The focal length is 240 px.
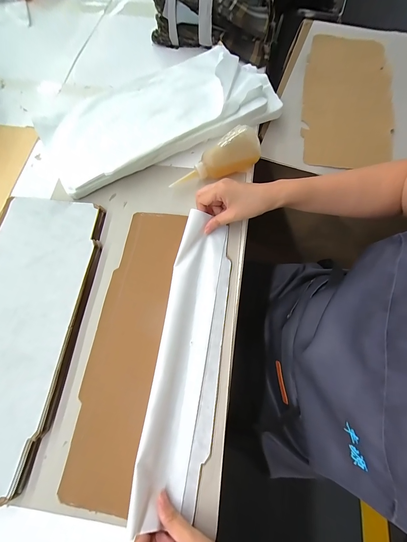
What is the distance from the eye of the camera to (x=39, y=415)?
0.32 m

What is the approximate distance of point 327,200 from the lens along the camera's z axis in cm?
37.3

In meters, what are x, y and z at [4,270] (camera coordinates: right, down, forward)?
(-0.323, -0.001, 0.385)

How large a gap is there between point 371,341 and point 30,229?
51.4 centimetres

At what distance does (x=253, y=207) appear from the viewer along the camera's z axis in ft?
1.19

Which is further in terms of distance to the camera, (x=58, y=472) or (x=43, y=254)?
(x=43, y=254)

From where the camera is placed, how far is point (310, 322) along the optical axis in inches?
12.62

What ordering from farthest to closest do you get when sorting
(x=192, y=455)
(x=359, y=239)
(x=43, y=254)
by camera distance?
(x=359, y=239), (x=43, y=254), (x=192, y=455)

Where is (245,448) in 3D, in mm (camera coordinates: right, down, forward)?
(85, 362, 482)

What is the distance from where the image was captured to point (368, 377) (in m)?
0.21

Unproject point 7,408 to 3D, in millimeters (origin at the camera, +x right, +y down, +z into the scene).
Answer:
(-267, 188, 325)

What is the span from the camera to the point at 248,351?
0.60 meters

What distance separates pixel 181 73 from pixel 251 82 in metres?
0.14

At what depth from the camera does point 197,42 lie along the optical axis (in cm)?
55.3

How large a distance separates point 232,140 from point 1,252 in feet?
1.42

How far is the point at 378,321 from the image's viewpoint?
0.22 metres

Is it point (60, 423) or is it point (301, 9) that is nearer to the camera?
point (60, 423)

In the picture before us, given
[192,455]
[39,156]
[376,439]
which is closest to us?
[376,439]

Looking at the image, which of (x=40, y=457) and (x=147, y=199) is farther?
(x=147, y=199)

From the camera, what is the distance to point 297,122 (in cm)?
52.3

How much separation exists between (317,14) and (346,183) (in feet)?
4.45

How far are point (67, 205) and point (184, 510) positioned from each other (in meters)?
0.48

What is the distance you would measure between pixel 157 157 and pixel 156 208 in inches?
3.78
